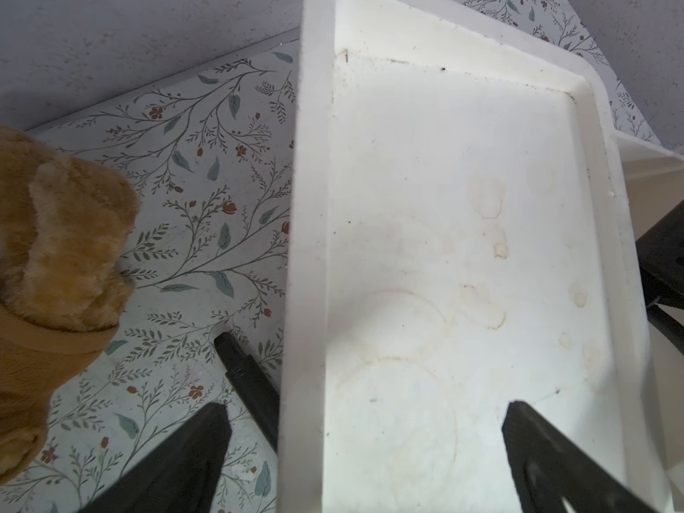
| remaining stroke from the gripper tips to the brown teddy seen at (50, 294) (cm) | 13.6 |
| the brown teddy seen at (50, 294) side relative to gripper (left/right) | left |
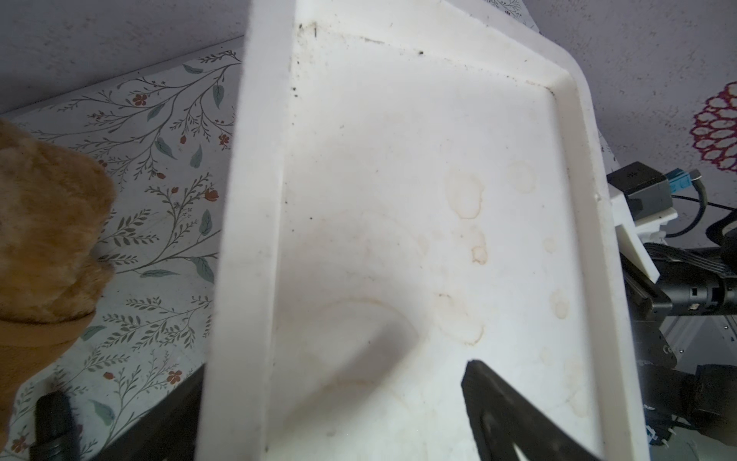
| remaining stroke from the gripper tips to the brown plush bear seen at (57, 191) (cm) | 12.2 |
| the brown plush bear seen at (57, 191) side relative to gripper (left/right) | left |
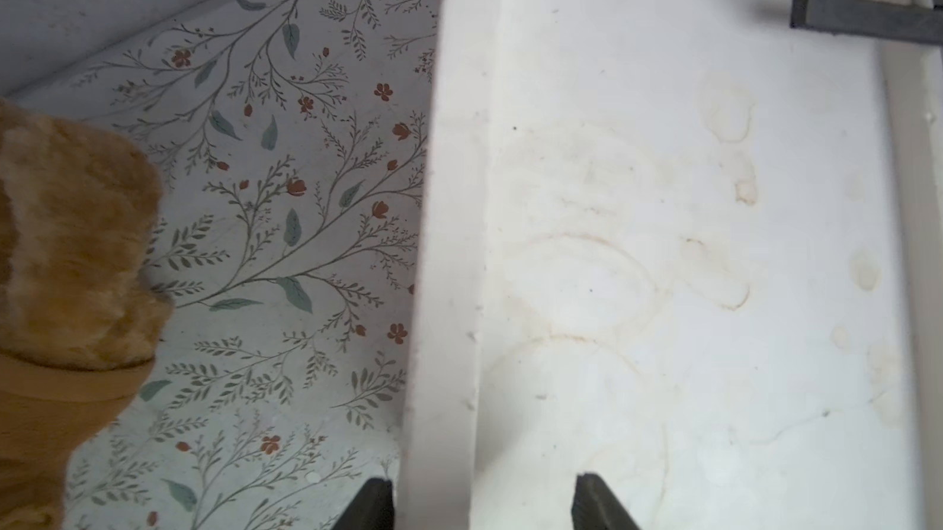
| remaining stroke from the gripper tips to the brown teddy seen at (57, 314) (cm) | 12.9 |
| the brown teddy seen at (57, 314) side relative to gripper (left/right) | left |
